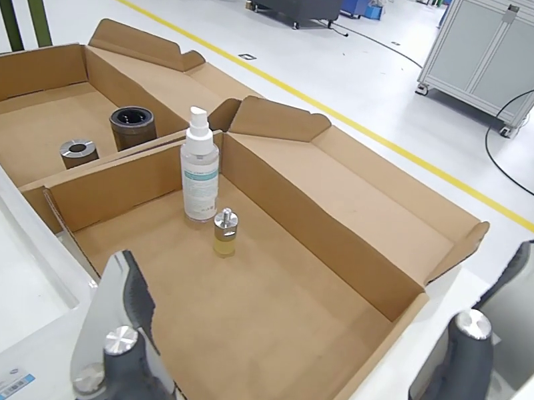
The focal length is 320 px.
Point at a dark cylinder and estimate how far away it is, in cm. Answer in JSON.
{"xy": [129, 128], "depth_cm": 38.0}
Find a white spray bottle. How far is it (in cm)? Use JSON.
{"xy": [200, 165], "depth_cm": 33.2}
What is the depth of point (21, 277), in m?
0.305
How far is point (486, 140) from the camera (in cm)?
236.6
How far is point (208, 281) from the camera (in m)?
0.340
